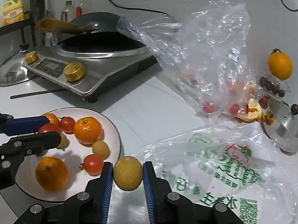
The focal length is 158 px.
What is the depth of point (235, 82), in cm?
29.0
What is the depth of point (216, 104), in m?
0.312
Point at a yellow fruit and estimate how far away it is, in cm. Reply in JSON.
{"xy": [128, 173], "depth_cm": 11.1}
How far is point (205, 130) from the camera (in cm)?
22.5
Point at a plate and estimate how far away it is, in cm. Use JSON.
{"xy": [115, 136], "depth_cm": 23.7}
